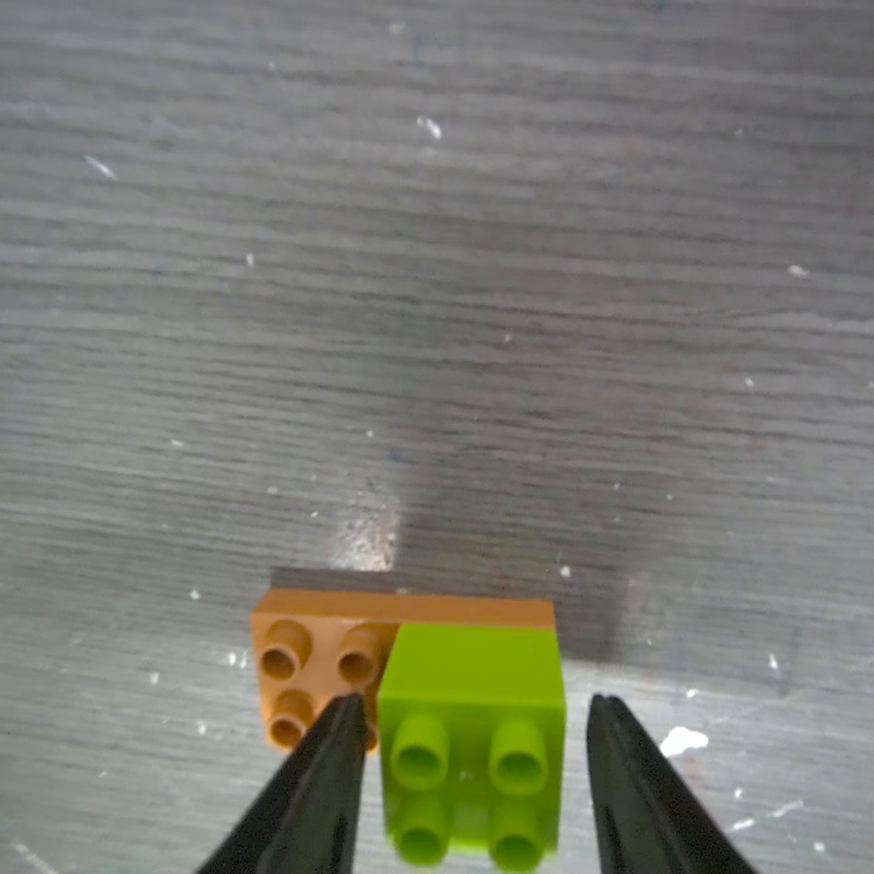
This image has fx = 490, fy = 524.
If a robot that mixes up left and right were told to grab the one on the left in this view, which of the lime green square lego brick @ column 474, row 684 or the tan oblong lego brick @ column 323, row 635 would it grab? the lime green square lego brick
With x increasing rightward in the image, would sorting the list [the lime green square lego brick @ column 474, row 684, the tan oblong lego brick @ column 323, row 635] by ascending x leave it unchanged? no
